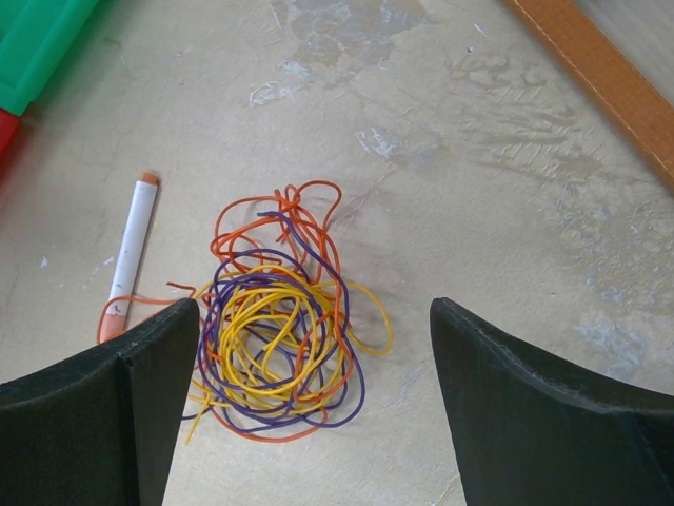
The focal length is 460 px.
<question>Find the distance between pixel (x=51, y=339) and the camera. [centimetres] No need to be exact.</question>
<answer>Estimated at 30 cm.</answer>
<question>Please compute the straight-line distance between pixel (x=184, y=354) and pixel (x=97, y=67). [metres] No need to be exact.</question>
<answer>Best guess: 0.28 m.</answer>
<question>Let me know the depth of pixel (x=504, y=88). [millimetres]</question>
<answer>Pixel (x=504, y=88) sits about 252 mm away.</answer>
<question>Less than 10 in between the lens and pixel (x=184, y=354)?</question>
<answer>yes</answer>
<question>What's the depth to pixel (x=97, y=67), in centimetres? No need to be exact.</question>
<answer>About 32 cm from the camera.</answer>
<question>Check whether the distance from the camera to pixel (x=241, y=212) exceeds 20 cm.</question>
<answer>yes</answer>
